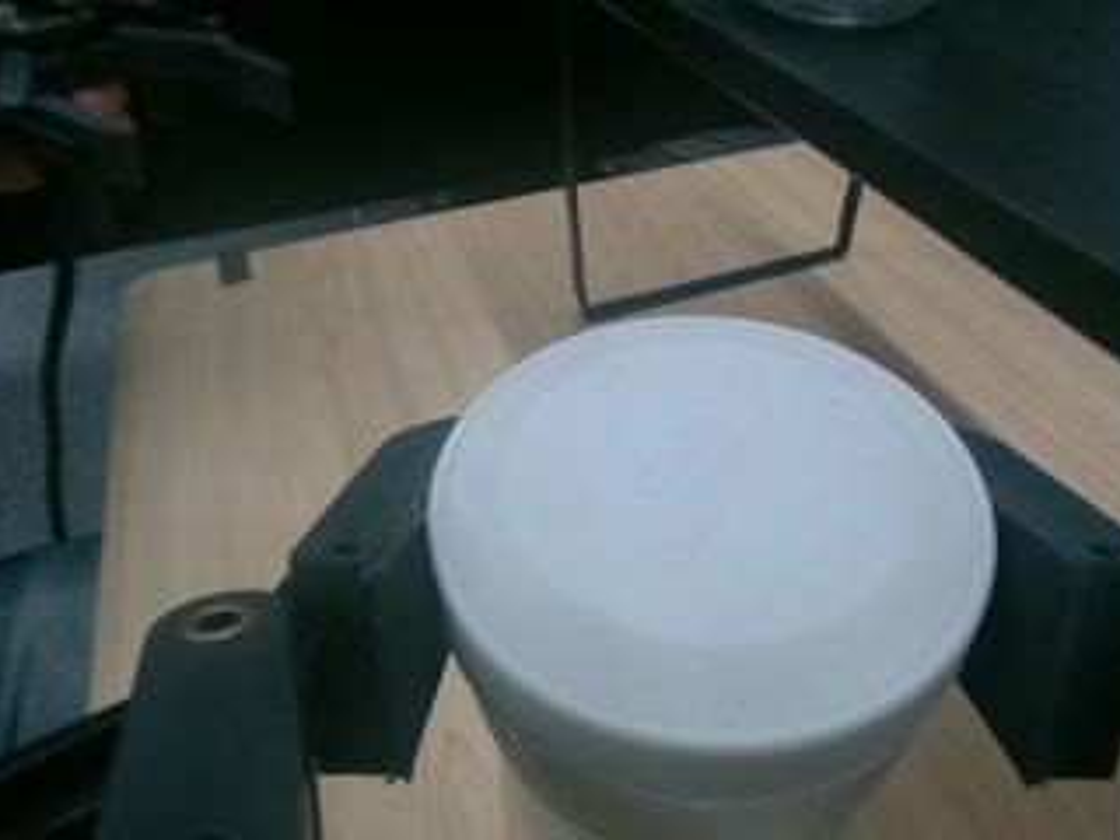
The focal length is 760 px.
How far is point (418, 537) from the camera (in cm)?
8.1
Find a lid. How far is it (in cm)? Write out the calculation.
Location: (715, 533)
Endpoints: (432, 532), (992, 532)
Size in the image = 992 − 432 = 560 px
Actual size ≈ 5.9 cm
Depth = focal length × actual size ÷ size in the image = 760 × 5.9 ÷ 560 = 8.0 cm
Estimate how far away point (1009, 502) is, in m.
0.08
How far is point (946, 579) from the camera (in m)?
0.08
